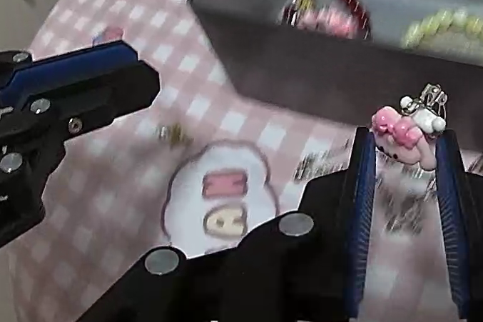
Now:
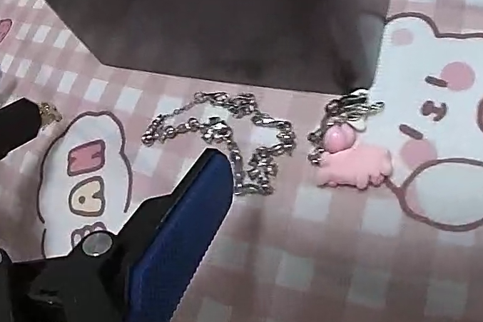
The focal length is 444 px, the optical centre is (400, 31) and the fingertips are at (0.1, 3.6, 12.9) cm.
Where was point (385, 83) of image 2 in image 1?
out of view
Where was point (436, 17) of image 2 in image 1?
out of view
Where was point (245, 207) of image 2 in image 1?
[396, 242]
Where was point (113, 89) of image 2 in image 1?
[254, 123]
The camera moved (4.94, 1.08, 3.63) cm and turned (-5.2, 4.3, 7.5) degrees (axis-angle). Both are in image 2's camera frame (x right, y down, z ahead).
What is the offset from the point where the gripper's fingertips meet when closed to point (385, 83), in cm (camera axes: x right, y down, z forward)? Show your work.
Same point in image 1: out of view, so can't triangulate
Estimated depth ≈ 16.5 cm
Right of the camera = (x − centre x) × depth ÷ focal length = (385 − 400) × 16.5 ÷ 444 = -0.6 cm
Down from the camera = (y − centre y) × depth ÷ focal length = (83 − 31) × 16.5 ÷ 444 = 1.9 cm
From the fingertips = (right, down, depth) − fingertips = (-0.6, 1.9, 16.5) − (0.1, 3.6, 12.9) = (-0.7, -1.7, 3.6) cm
Would closing now pinch that exact spot? no
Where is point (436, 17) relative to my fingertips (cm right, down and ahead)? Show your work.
Same point in image 1: out of view, so can't triangulate
Estimated depth ≈ 18.1 cm
Right of the camera = (x − centre x) × depth ÷ focal length = (436 − 400) × 18.1 ÷ 444 = 1.5 cm
Down from the camera = (y − centre y) × depth ÷ focal length = (17 − 31) × 18.1 ÷ 444 = -0.6 cm
From the fingertips = (right, down, depth) − fingertips = (1.5, -0.6, 18.1) − (0.1, 3.6, 12.9) = (1.4, -4.2, 5.2) cm
Would closing now pinch that exact spot? no
